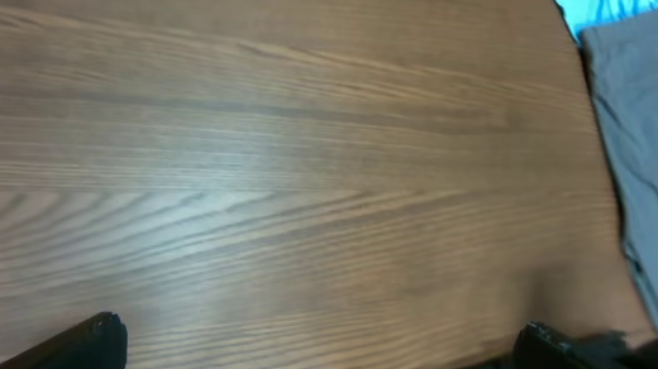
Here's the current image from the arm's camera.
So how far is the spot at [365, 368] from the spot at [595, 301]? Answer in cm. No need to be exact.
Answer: 38 cm.
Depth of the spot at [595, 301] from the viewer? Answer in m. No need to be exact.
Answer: 0.58 m.
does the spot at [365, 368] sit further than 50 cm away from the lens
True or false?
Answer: False.
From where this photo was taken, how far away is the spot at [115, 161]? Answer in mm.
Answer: 354 mm.
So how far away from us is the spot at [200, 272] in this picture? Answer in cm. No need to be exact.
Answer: 37 cm.
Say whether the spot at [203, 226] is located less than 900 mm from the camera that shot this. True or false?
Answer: True.
